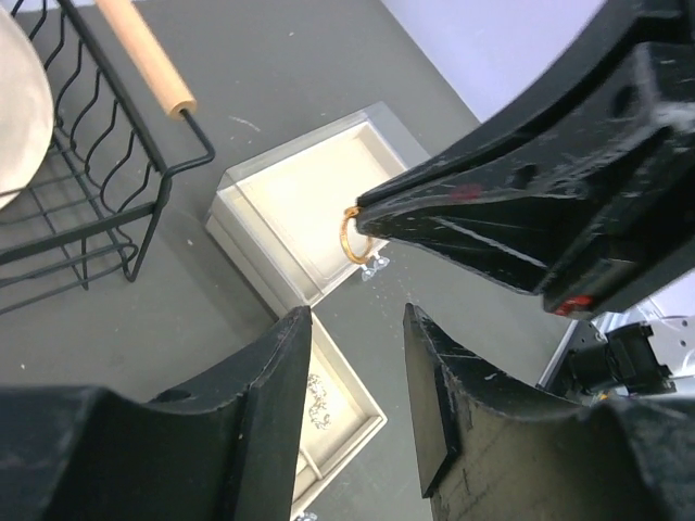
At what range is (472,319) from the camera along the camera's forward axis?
1.874 feet

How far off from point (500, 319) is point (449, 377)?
1.802 feet

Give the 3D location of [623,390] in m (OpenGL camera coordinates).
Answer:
(0.359, -0.171, -0.556)

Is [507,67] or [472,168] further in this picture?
[507,67]

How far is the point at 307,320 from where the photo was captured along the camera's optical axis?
5.32 inches

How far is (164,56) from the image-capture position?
24.9cm

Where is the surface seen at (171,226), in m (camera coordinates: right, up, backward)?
(-0.181, 0.035, -0.421)

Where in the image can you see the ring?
[350,236]

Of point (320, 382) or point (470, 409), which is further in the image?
point (320, 382)

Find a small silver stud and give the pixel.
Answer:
(378,264)

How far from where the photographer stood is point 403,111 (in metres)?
0.683

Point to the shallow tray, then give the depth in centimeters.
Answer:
[304, 206], 44.2 centimeters

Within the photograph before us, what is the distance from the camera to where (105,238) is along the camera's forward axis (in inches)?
15.25

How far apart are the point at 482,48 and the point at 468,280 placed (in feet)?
1.535

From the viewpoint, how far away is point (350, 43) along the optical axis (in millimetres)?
688

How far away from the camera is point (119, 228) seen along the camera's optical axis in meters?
0.396

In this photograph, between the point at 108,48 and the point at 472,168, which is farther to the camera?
the point at 108,48

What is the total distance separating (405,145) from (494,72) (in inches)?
16.20

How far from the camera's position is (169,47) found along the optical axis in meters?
0.509

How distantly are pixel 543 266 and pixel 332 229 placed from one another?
0.318 m

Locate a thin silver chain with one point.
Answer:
(317, 402)
